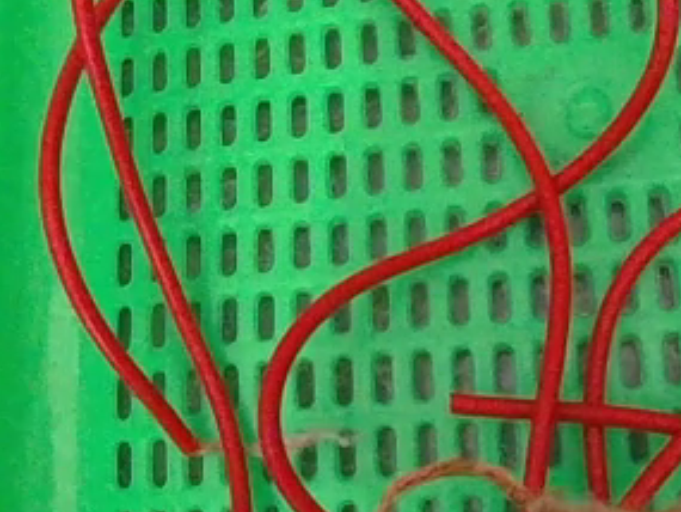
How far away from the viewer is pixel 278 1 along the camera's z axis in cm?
16.9

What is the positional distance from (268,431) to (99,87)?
6.2 cm

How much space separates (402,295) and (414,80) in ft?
0.123

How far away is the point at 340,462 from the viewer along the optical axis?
0.152 metres

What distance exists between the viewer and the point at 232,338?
0.532 feet

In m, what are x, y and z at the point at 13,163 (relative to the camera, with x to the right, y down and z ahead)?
(-0.056, -0.016, 0.165)

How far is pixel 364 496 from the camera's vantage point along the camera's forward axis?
148 millimetres

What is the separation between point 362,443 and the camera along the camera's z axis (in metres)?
0.150

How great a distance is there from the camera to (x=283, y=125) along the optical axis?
0.164 meters

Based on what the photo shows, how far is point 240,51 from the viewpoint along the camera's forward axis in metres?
0.169

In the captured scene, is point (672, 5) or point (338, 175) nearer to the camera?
point (672, 5)

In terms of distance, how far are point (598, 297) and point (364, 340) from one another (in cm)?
3.8

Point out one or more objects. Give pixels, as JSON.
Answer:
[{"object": "red cables", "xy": [550, 343]}, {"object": "thin coppery strand", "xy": [452, 467]}]

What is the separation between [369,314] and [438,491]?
0.031 m

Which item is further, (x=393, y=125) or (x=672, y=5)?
(x=393, y=125)

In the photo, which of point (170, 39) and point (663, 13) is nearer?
point (663, 13)

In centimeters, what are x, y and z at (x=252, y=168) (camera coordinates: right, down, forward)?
(-1.5, -1.5, 16.4)

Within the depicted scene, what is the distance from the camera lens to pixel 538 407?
0.133 m
